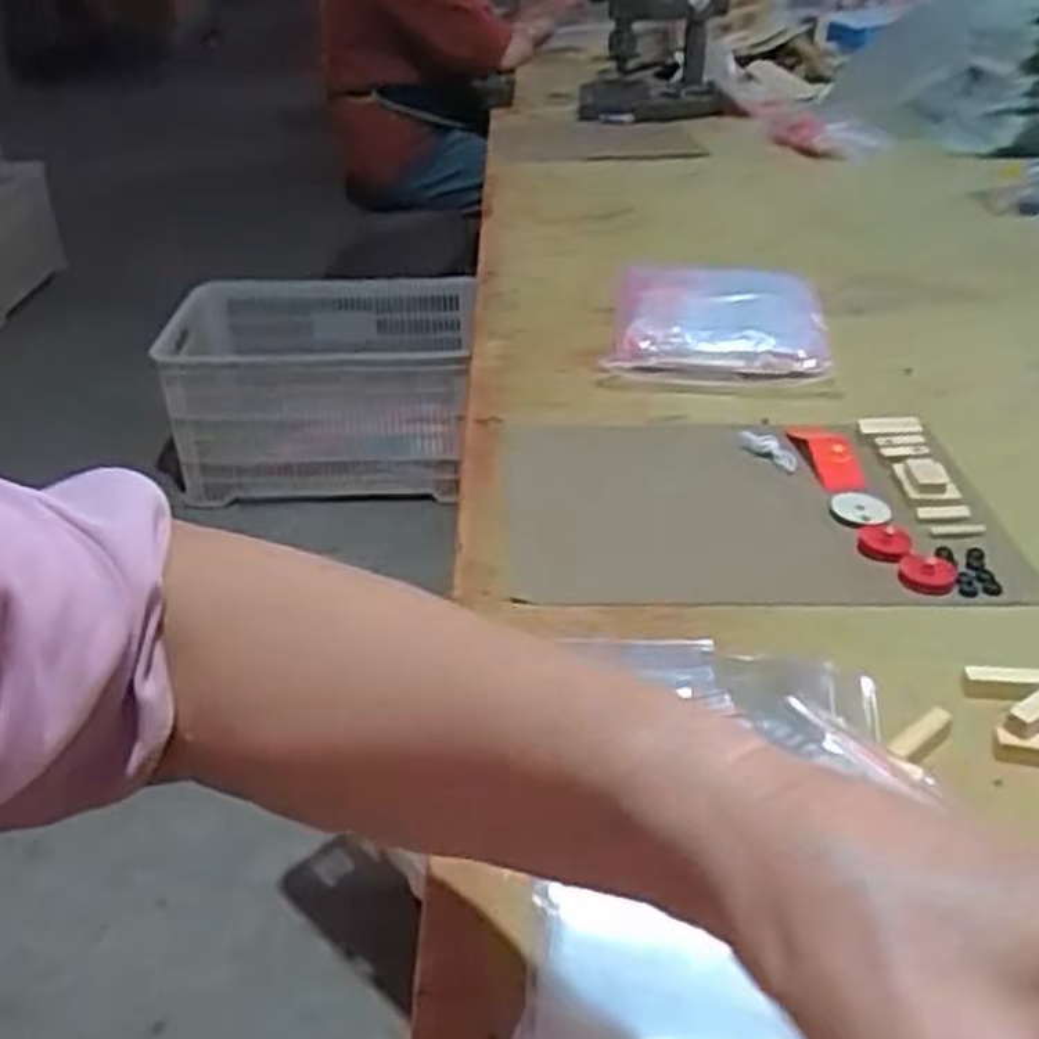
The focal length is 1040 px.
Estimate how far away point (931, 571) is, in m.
0.561
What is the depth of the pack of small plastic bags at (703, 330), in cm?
86.7
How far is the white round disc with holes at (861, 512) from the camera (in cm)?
62.5
